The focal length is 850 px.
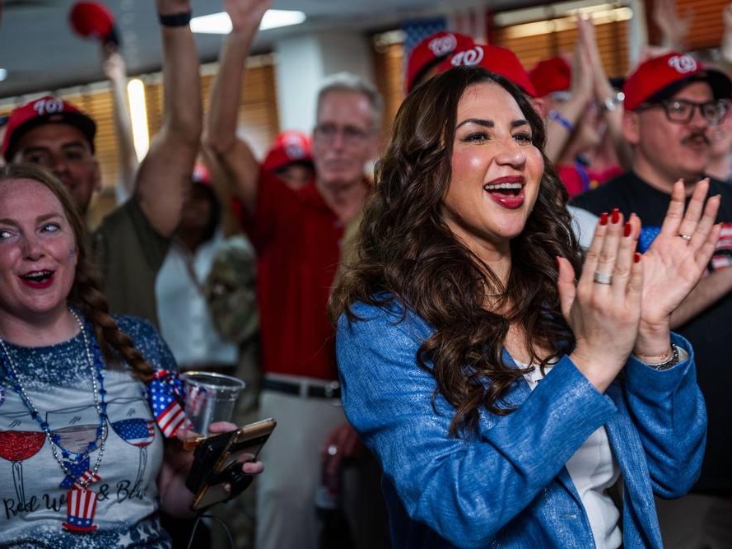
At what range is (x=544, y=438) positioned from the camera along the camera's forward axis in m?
1.19

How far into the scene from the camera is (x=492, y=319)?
1.45m

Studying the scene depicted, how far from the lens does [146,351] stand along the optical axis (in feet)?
6.58

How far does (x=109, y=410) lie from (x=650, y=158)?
5.46 ft

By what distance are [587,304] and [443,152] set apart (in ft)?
1.37

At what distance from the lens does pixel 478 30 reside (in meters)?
7.49

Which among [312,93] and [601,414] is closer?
[601,414]

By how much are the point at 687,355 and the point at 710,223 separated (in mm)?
225

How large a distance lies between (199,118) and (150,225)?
14.3 inches

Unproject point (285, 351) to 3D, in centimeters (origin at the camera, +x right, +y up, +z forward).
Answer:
(-28, -26, 294)

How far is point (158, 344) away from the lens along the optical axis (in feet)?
6.72

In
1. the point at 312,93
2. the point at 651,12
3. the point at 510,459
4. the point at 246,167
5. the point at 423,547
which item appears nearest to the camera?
the point at 510,459

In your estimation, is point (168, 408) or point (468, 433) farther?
point (168, 408)

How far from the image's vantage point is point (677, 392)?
144 centimetres

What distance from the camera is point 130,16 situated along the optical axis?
23.8ft

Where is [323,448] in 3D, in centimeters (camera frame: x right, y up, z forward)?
(-15, -59, 290)

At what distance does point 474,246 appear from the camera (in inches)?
60.5

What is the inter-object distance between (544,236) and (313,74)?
6.96 m

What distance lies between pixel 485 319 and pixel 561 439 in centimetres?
29

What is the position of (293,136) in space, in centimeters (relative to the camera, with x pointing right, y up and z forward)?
(-39, 75, 463)

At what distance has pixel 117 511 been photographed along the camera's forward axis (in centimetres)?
180

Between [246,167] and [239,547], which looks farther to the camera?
[239,547]

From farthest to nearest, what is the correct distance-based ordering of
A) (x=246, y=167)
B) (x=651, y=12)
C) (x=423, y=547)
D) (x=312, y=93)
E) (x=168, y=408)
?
(x=312, y=93) > (x=651, y=12) > (x=246, y=167) > (x=168, y=408) > (x=423, y=547)
